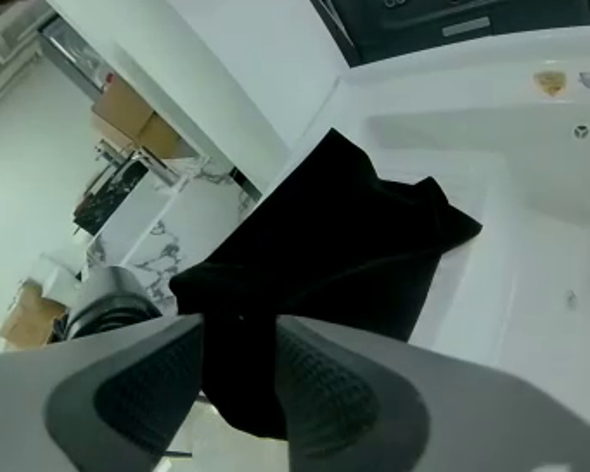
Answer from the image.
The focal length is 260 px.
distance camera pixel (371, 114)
From the viewpoint of this photo, pixel (371, 114) is 36.7 cm away.
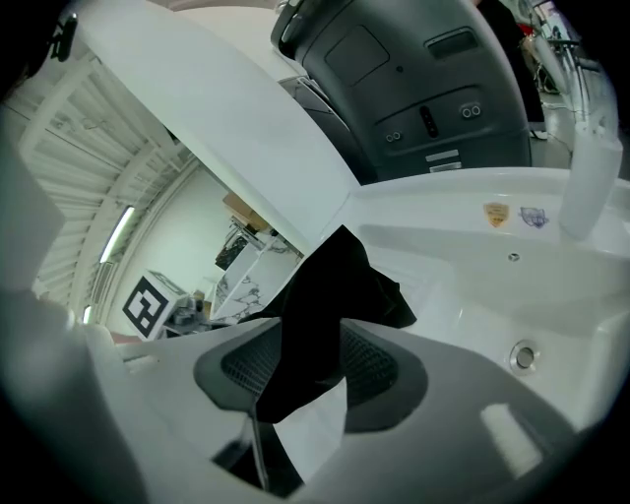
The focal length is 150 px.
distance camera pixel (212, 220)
From the viewpoint of this photo, pixel (212, 220) is 325.4 cm away.
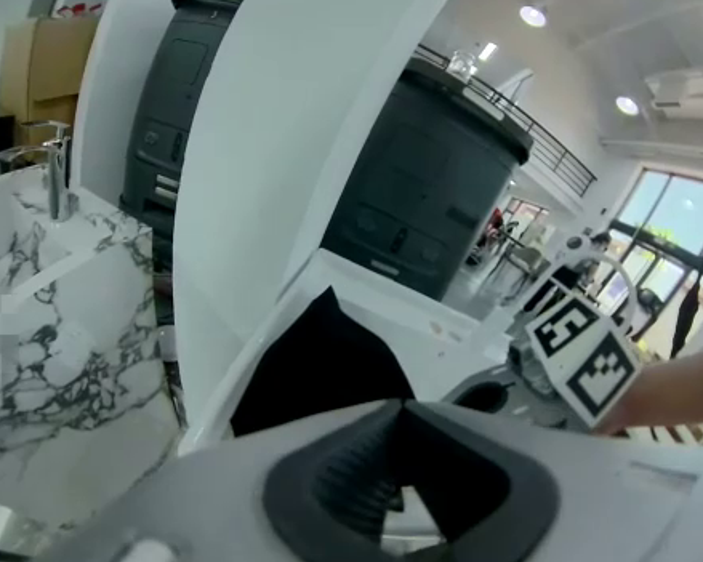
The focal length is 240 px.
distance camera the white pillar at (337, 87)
From the viewpoint of this photo, the white pillar at (337, 87) is 25.5 cm away.
